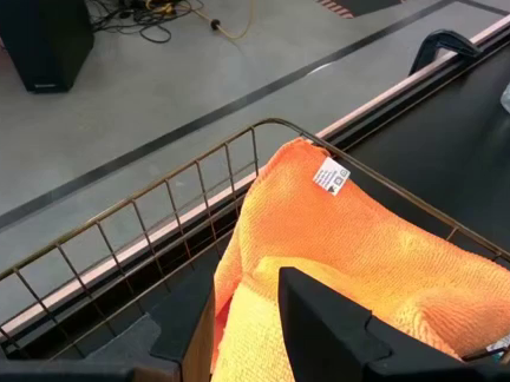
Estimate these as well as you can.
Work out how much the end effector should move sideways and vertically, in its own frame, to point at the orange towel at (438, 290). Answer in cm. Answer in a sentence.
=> Shift 9.0 centimeters right and 3.3 centimeters down.
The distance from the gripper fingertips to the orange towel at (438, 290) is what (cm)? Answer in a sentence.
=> It's 10.9 centimeters.
